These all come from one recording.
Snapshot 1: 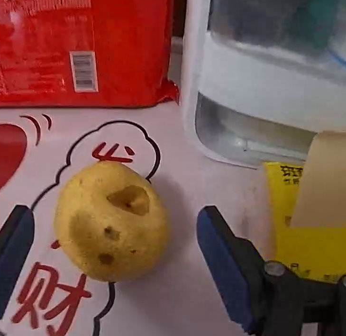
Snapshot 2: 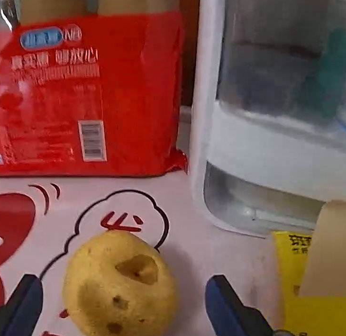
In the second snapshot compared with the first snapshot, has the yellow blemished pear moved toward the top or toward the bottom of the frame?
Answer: toward the bottom
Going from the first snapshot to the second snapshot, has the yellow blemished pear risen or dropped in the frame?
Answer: dropped
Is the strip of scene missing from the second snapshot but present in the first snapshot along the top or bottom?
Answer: bottom
